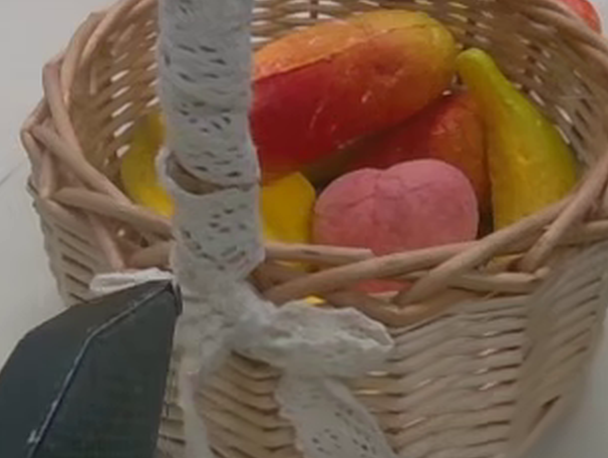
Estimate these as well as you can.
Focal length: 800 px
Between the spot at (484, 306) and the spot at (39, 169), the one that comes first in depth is the spot at (484, 306).
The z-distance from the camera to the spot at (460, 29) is 320 millimetres.
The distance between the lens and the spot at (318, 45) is 273 millimetres.
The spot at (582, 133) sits 280 millimetres from the camera.
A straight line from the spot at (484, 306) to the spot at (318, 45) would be 128 millimetres long.
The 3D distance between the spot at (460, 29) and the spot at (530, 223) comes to 162 millimetres.
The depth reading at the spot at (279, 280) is 174 millimetres.
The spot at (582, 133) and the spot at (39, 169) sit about 184 millimetres from each other.
